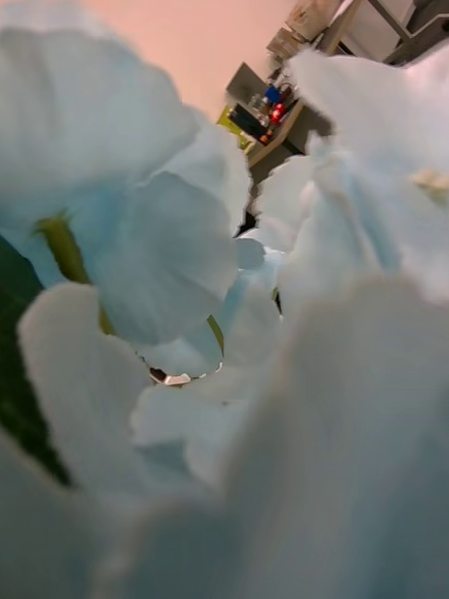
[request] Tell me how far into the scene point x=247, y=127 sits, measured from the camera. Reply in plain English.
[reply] Seen from the camera, point x=247, y=127 lies at a depth of 2.10 metres.
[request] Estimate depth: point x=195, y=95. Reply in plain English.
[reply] The range from the camera to point x=195, y=95 is 2.53 metres.
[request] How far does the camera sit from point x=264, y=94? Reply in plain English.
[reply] Point x=264, y=94 has a depth from the camera of 2.61 metres.
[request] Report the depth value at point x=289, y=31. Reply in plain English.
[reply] Point x=289, y=31 is at a depth of 2.67 metres.
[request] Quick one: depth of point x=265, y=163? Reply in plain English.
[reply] Point x=265, y=163 is at a depth of 2.72 metres.
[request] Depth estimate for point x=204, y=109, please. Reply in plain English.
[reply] From the lens, point x=204, y=109 is about 2.56 metres away.
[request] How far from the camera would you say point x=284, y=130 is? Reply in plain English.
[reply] Point x=284, y=130 appears at a camera distance of 1.90 metres.
